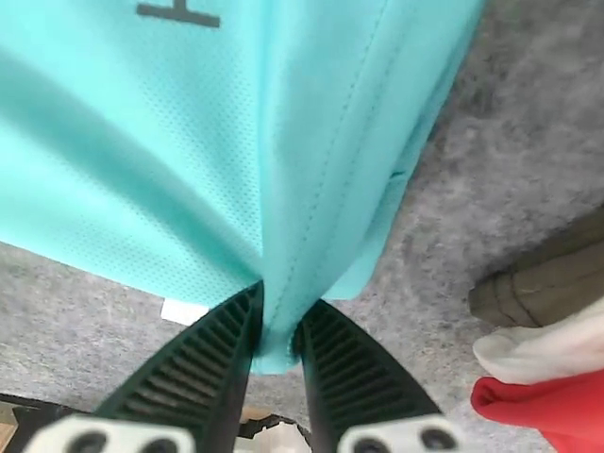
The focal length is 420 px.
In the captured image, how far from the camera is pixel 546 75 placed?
0.368 feet

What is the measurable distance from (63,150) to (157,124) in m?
0.03

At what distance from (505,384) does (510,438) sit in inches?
4.57

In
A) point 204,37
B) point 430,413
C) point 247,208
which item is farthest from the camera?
point 247,208

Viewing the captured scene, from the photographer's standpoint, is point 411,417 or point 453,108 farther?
point 453,108

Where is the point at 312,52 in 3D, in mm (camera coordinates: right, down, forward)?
(0, -41, 100)

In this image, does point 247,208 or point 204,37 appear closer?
point 204,37

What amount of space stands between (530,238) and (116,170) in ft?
0.45

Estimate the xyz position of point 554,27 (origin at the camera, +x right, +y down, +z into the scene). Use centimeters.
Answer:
(6.0, -4.9, 10.5)

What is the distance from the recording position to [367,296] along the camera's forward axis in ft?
0.57

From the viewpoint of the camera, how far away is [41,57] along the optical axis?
11.5cm

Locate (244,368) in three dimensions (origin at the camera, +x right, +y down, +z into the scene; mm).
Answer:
(-16, 35, 106)

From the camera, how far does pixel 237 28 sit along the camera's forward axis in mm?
104

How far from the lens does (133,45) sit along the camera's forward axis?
0.11m

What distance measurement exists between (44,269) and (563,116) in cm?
19.9

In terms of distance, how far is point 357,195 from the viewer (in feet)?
0.39

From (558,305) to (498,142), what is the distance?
5.6 centimetres

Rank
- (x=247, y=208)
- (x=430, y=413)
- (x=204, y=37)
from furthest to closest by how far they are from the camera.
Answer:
(x=247, y=208) → (x=204, y=37) → (x=430, y=413)

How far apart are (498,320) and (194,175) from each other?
115 mm

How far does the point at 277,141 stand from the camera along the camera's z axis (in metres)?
0.11

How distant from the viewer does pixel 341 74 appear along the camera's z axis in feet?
0.33

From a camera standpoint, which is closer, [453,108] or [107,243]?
[453,108]

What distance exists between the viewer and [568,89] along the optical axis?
0.375ft
